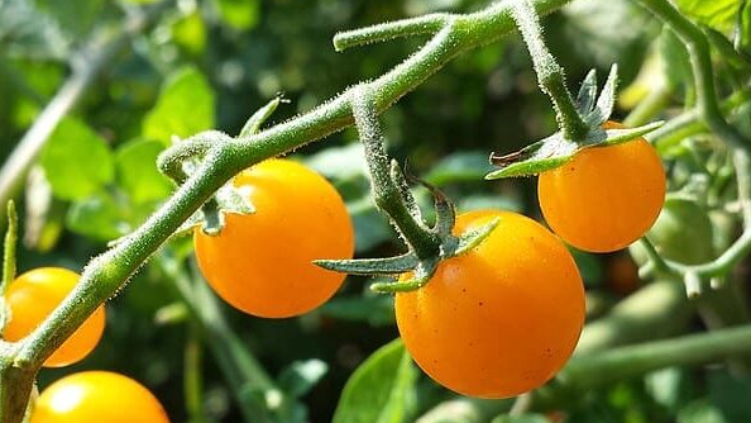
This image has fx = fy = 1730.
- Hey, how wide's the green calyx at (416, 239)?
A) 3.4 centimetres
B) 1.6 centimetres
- B
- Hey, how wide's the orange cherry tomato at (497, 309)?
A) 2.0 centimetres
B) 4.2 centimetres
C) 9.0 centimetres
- A
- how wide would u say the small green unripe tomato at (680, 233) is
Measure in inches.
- 0.4 inches
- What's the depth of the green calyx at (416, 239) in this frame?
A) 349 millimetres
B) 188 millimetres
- B
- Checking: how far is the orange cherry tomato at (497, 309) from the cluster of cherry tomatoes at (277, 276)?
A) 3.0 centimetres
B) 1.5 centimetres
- A
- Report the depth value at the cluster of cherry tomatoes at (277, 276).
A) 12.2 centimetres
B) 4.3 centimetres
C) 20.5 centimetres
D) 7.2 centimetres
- C
